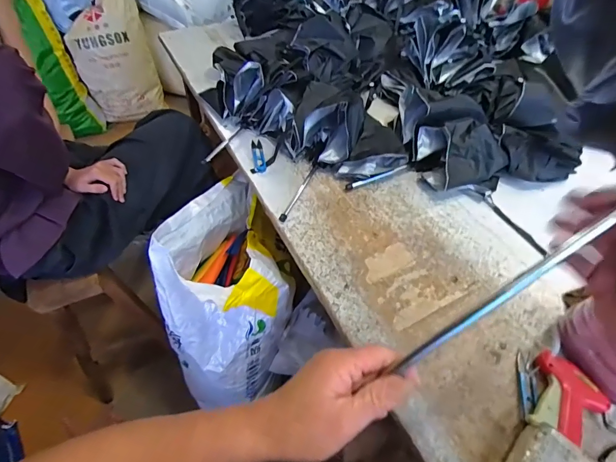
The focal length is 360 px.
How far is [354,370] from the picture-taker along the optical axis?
26.6cm

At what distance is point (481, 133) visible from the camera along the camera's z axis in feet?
2.504

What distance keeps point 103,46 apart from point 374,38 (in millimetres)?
1748

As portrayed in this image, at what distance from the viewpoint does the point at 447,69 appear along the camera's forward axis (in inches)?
39.29

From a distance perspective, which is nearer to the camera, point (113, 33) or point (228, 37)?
point (228, 37)

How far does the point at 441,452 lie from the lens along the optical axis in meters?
0.492

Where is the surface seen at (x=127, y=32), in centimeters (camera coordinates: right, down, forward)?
(-101.5, -111.7, 202.9)

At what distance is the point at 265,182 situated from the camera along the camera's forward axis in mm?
799

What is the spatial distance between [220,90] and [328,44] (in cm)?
30.2

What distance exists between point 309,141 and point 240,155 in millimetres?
167

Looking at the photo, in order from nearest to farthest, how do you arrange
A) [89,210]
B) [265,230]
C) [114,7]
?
[89,210]
[265,230]
[114,7]

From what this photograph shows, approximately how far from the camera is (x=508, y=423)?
0.515 metres

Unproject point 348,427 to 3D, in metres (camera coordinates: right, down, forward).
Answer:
(0.027, 0.132, 0.242)

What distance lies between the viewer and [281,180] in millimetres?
809

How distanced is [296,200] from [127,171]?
1.302ft

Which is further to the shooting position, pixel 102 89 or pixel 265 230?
pixel 102 89

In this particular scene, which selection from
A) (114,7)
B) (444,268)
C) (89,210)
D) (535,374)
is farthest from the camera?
(114,7)

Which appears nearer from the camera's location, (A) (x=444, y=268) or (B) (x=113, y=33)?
(A) (x=444, y=268)

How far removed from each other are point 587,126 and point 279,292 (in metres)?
0.582

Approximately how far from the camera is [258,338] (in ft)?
2.787

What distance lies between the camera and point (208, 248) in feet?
3.086

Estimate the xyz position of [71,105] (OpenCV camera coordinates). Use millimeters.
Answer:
(-1375, -732, 2098)

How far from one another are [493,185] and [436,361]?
1.414ft
